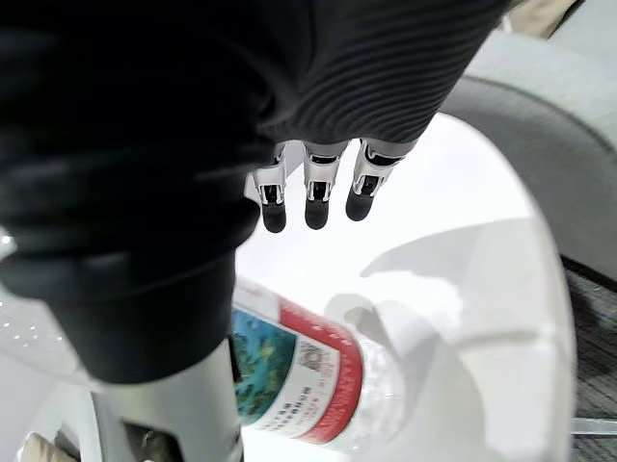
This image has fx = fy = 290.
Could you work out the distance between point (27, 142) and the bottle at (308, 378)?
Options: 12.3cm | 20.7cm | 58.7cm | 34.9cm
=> 12.3cm
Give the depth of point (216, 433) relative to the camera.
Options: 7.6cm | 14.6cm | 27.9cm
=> 7.6cm
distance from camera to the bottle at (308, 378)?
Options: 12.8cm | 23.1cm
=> 12.8cm
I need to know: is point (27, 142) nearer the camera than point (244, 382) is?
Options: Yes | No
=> Yes
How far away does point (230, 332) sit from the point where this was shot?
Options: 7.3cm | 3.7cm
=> 7.3cm
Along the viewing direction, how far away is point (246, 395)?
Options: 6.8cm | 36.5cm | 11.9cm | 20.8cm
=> 11.9cm
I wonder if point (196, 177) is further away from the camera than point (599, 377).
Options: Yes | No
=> No
